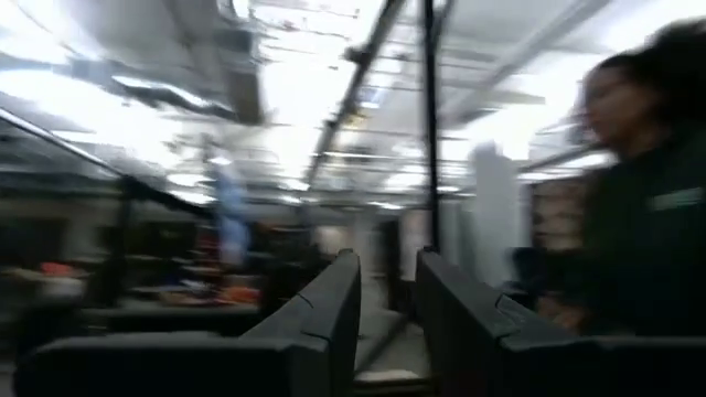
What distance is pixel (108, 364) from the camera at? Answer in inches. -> 1.4 in
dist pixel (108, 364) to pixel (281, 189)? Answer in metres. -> 4.336 m
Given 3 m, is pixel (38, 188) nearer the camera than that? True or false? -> false
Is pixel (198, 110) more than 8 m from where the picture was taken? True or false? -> false
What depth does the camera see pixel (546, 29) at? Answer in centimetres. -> 261.6 cm
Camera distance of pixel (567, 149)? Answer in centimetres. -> 328.9 cm
